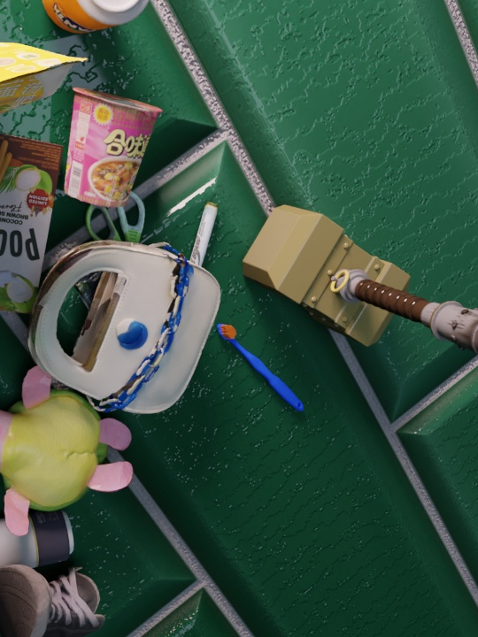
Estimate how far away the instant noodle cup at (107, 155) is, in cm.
86.7
